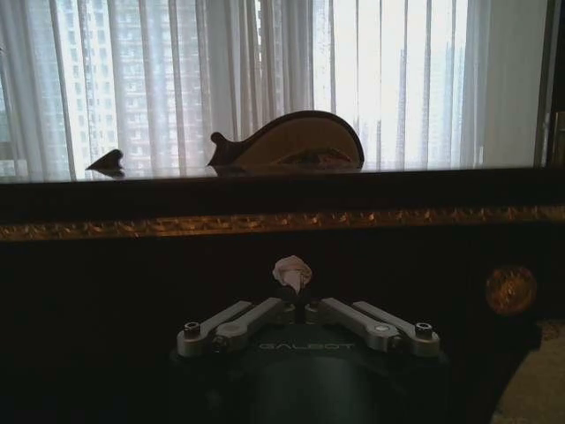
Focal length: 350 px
(1) Of pixel (392, 90) and pixel (333, 140), which is a longer way from the camera? Use a full sentence.
Solution: Between pixel (392, 90) and pixel (333, 140), the more distant from the lens is pixel (392, 90).
(2) What depth does the camera see pixel (138, 32) at? Measure in metres. Use a full sentence.
Solution: The depth at pixel (138, 32) is 2.28 meters.
(3) How far from pixel (392, 90) is pixel (379, 140)? Measure in metres. Use a full sentence.
Solution: A string stretched from pixel (379, 140) to pixel (392, 90) would measure 0.36 meters.
